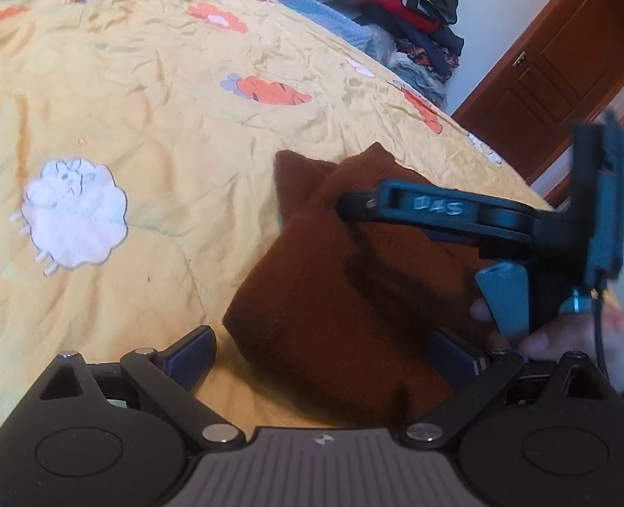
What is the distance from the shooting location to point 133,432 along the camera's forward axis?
56 mm

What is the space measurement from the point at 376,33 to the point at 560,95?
1.536m

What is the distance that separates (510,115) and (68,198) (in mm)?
2745

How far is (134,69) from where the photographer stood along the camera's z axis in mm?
229

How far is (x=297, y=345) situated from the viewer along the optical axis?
147 millimetres

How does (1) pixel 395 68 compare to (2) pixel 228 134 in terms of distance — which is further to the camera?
(1) pixel 395 68

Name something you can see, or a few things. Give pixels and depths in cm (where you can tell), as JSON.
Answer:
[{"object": "yellow bedspread", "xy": [143, 124], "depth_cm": 20.0}, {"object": "wooden door", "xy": [556, 78], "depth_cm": 184.7}, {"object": "dark brown knitted garment", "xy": [328, 309]}]

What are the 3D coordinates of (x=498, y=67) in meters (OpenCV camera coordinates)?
(1.310, -1.320, 1.958)

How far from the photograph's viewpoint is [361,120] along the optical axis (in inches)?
14.66

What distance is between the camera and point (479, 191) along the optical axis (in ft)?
1.466

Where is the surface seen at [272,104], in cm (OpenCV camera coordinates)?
(-3.7, -13.6, 29.6)

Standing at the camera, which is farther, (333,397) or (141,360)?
(333,397)

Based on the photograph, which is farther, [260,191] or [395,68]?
[395,68]

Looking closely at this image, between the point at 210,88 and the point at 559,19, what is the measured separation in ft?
8.789

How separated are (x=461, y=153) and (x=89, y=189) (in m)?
0.528

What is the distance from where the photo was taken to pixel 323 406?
15.1 cm

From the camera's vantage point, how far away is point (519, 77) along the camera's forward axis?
1948mm

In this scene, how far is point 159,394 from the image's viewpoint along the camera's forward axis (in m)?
0.073
